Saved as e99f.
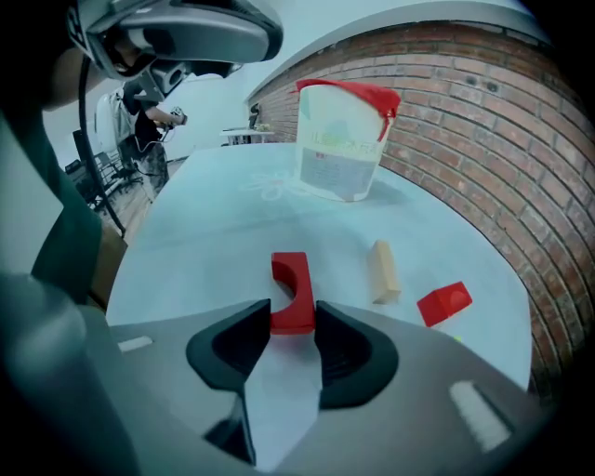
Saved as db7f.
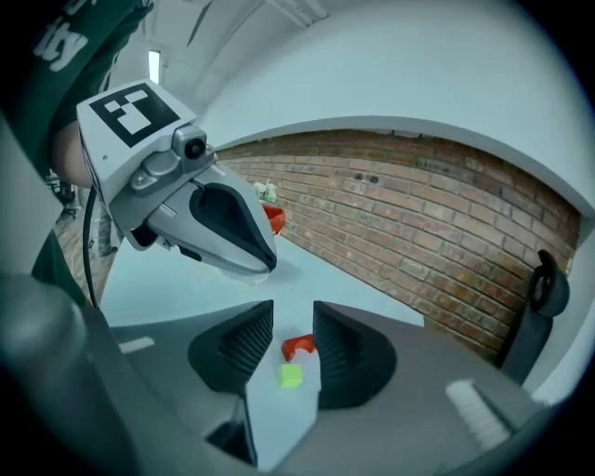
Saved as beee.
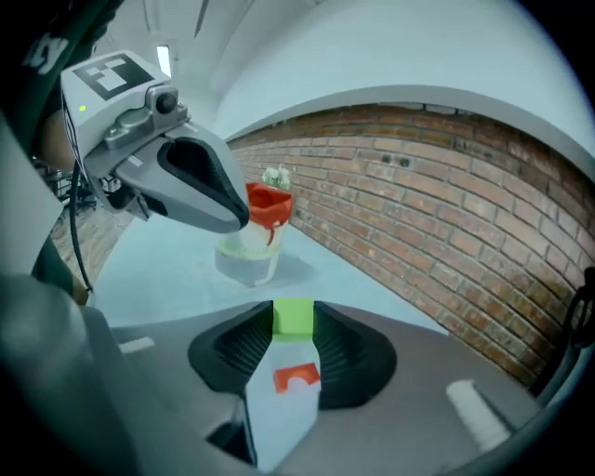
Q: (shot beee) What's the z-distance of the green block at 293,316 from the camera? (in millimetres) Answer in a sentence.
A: The distance from the camera to the green block at 293,316 is 107 millimeters.
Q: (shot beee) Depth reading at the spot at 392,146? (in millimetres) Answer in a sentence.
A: Relative to the camera, the spot at 392,146 sits at a depth of 418 millimeters.
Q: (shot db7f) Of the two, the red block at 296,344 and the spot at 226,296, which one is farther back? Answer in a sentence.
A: Checking the red block at 296,344 against the spot at 226,296, the farther from the camera turns out to be the spot at 226,296.
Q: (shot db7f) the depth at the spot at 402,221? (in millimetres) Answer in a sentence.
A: The spot at 402,221 has a depth from the camera of 476 millimeters.
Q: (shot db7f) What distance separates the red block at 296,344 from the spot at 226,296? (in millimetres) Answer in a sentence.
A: As the crow flies, the red block at 296,344 to the spot at 226,296 is 205 millimeters.
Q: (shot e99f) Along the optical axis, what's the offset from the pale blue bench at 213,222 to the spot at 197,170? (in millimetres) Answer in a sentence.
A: Taking the pale blue bench at 213,222 as the reference, the spot at 197,170 is farther away by 170 millimeters.
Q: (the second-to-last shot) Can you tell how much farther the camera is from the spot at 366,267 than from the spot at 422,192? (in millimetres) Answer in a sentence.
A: Measured from the camera, the spot at 366,267 sits behind the spot at 422,192 by 151 millimeters.
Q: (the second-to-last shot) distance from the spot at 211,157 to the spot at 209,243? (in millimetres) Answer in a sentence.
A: distance from the spot at 211,157 to the spot at 209,243 is roughly 82 millimeters
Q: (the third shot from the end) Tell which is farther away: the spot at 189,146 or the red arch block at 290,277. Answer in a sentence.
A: Of the spot at 189,146 and the red arch block at 290,277, the one farther from the camera is the spot at 189,146.
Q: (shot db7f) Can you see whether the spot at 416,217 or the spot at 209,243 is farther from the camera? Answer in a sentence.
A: Of the spot at 416,217 and the spot at 209,243, the camera is farther from the spot at 416,217.
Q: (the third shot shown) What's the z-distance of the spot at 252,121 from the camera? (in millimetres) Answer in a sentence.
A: The z-distance from the camera to the spot at 252,121 is 1009 millimeters.
